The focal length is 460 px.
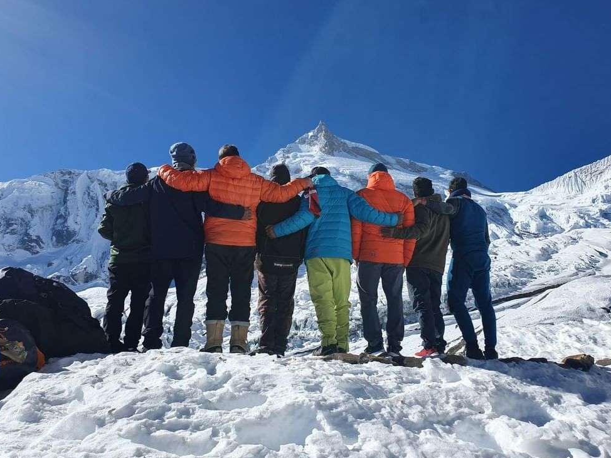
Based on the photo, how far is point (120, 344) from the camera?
5.58 metres

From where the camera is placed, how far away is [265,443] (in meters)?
3.07

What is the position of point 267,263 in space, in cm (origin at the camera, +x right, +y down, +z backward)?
(-50, 46, -605)

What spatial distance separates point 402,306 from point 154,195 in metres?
3.69

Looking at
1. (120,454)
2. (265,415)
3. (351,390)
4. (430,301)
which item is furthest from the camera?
(430,301)

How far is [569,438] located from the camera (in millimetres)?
3292

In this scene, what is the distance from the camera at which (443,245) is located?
6649mm

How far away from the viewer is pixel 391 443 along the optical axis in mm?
3069

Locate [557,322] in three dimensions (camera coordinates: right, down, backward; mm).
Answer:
(6799, 2522, -12169)

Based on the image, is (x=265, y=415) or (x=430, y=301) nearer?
(x=265, y=415)

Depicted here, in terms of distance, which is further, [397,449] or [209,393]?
[209,393]

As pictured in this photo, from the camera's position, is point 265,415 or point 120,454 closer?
point 120,454

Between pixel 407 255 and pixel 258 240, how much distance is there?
217 centimetres

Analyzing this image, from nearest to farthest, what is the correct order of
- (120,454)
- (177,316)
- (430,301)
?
1. (120,454)
2. (177,316)
3. (430,301)

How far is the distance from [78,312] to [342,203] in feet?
11.3

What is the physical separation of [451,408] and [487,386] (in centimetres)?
61

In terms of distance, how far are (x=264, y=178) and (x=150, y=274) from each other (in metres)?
1.96

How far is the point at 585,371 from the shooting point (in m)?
4.99

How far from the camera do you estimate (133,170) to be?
638cm

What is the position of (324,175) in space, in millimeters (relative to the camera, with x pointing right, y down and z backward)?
(271, -753, -6407)

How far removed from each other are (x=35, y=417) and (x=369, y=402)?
97.4 inches

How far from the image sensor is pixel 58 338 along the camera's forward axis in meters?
4.77

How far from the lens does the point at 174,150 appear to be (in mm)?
5965
